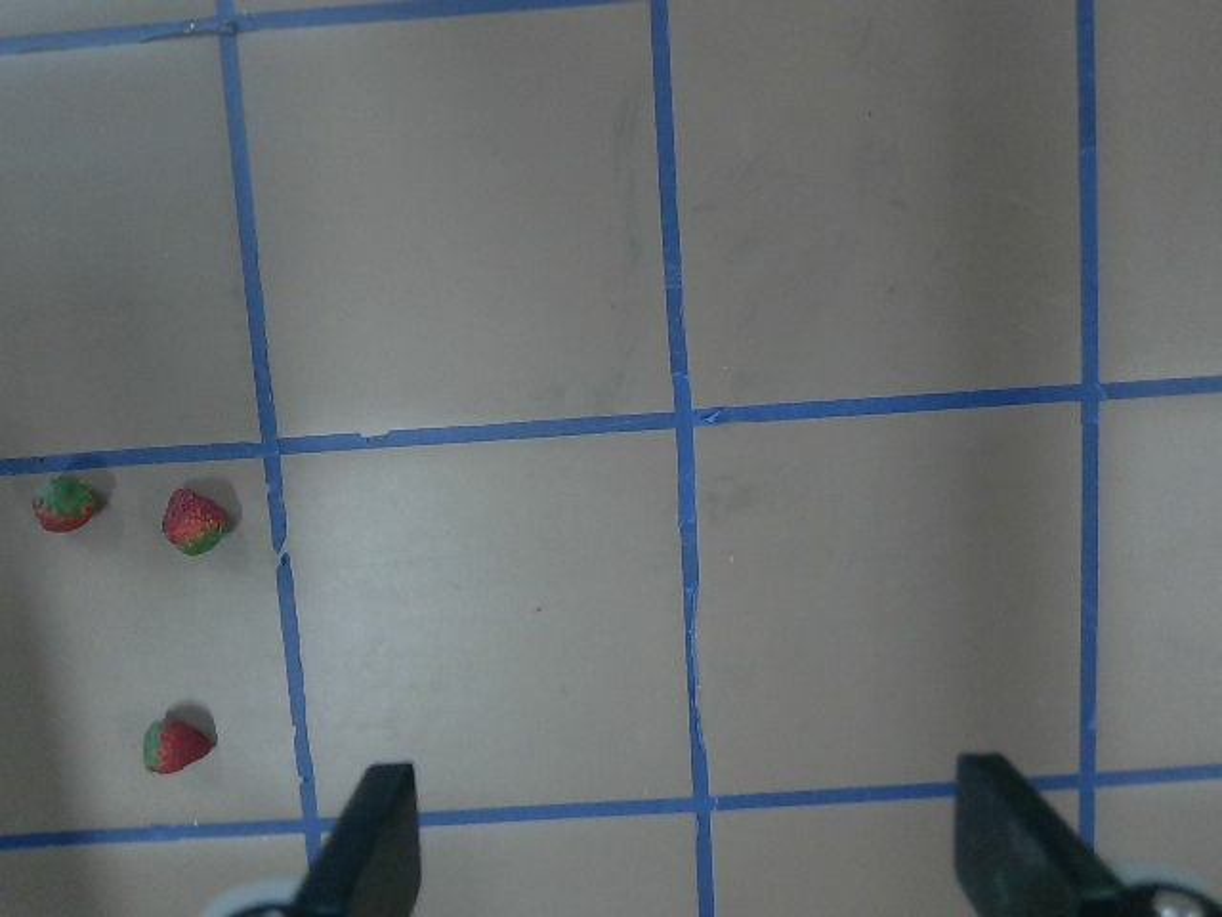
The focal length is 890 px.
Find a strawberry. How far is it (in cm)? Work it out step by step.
Position in the image: (193, 524)
Endpoints: (166, 510), (218, 538)
Size in the image = sqrt((218 - 166)**2 + (538 - 510)**2) = 59 px
Physical size ~ 3.2 cm
Depth = focal length * physical size / size in the image = 890 * 3.2 / 59 = 48.3 cm
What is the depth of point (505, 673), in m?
0.537
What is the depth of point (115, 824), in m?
0.551
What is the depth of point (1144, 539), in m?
0.522
